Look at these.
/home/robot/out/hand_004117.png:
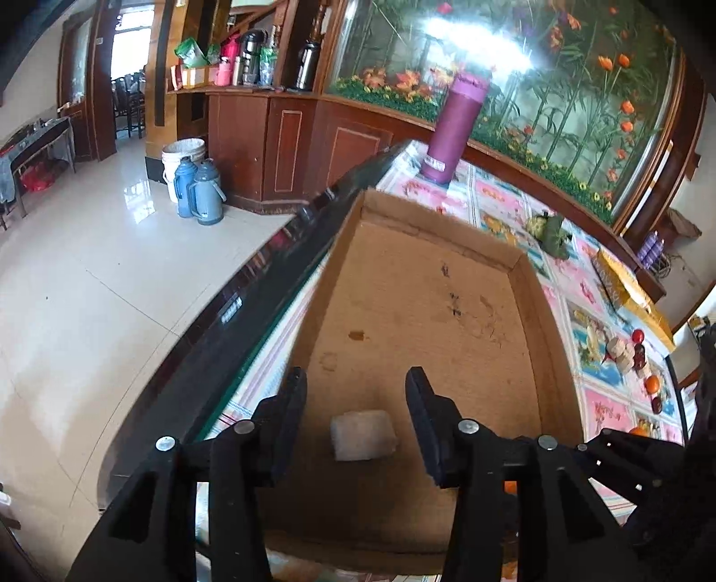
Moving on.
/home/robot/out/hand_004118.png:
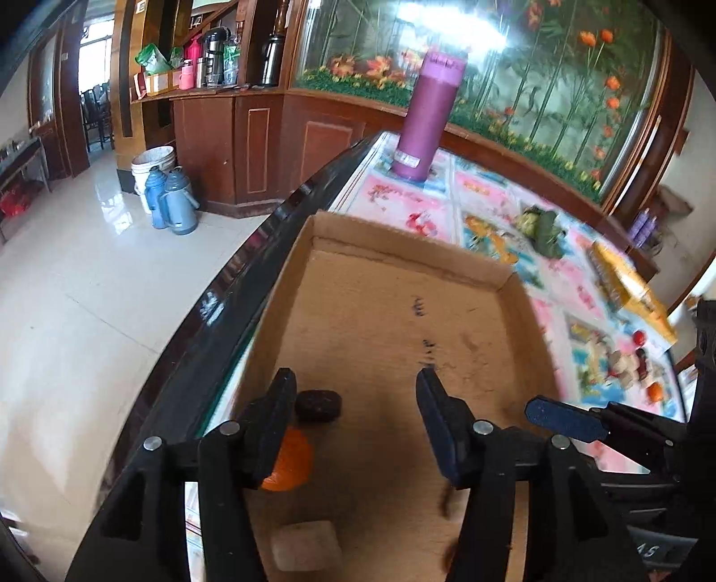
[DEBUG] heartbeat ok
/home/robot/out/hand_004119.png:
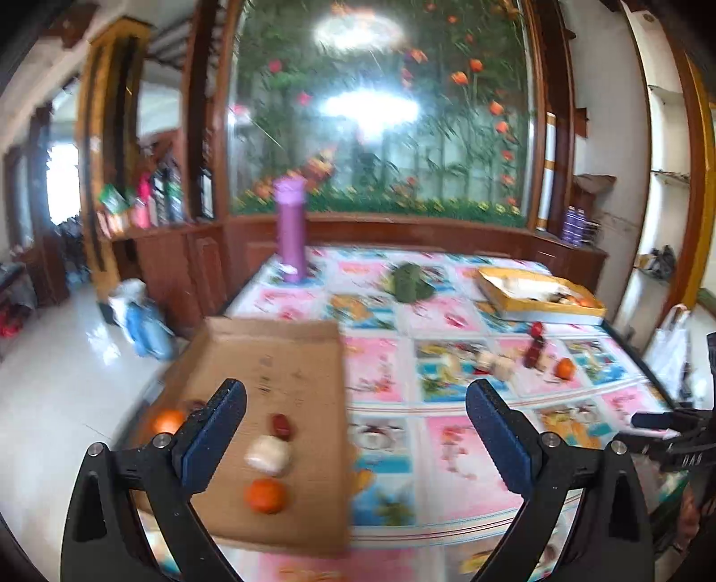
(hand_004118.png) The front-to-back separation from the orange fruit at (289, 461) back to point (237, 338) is 7.2 cm.
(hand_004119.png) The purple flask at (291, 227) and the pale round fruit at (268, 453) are 44.3 cm apart.
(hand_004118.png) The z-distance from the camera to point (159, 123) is 117.5 cm.
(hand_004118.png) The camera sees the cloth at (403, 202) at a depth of 35.5 cm.
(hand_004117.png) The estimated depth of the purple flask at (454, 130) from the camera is 38.6 cm.
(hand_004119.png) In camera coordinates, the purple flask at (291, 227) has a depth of 54.0 cm.
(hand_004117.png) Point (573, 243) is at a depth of 48.5 cm.
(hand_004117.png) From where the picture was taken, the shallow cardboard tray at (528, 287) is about 26.2 cm away.
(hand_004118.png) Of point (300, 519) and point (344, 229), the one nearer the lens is point (300, 519).
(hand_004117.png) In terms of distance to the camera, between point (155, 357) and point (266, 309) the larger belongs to point (155, 357).
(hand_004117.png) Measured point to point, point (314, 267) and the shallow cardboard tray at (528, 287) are 22.9 cm apart.
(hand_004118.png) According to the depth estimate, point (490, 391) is 18.7 cm from the camera.
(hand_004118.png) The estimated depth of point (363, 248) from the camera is 25.0 cm.
